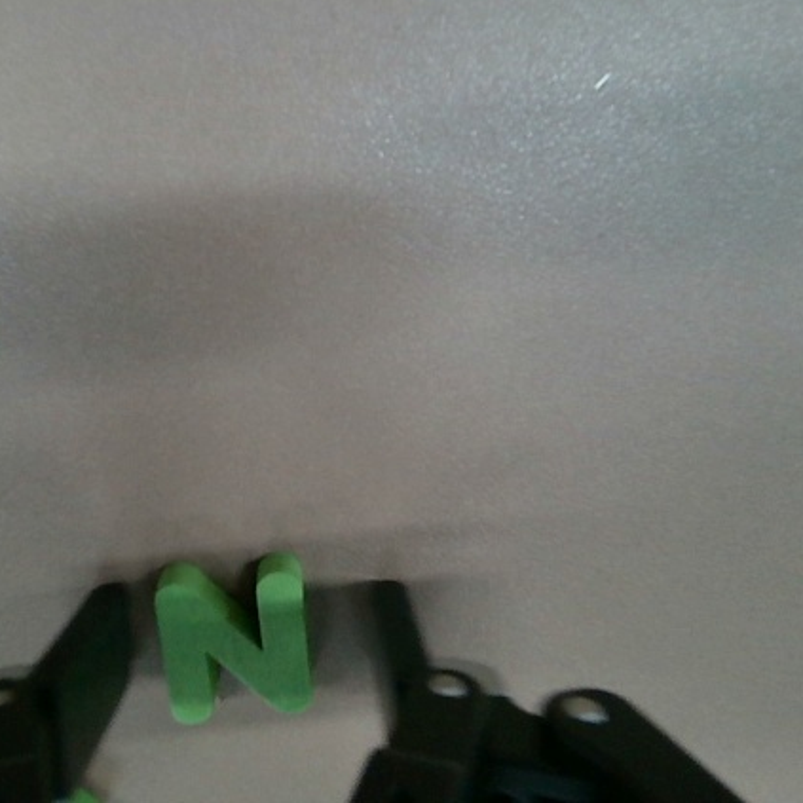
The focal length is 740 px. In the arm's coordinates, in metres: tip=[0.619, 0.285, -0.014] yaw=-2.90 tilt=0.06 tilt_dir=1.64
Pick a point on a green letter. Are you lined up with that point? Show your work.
Green letter: pixel (207, 633)
Spot straight below the gripper: (246, 617)
Gap right in the image ≈ -0.006 m
Gap up in the image ≈ 0.008 m (measured parallel to the ground, though from here the point appears below the landing spot)
Image right, in the arm's axes = (cos(yaw), sin(yaw)) = (cos(-2.90), sin(-2.90)) = (-0.971, -0.239)
Image up, in the arm's axes = (-sin(yaw), cos(yaw)) = (0.239, -0.971)
Move = gap right * image right + gap up * image up = -0.006 * (-0.971, -0.239) + 0.008 * (0.239, -0.971) = (0.008, -0.006) m
Goal = tip + move = (0.619, 0.285) + (0.008, -0.006) = (0.627, 0.279) m
Distance to move = sqrt(0.008^2 + (-0.006)^2) = 0.010 m
Lined up (within 0.02 m)? 0.010 < 0.02, so yes
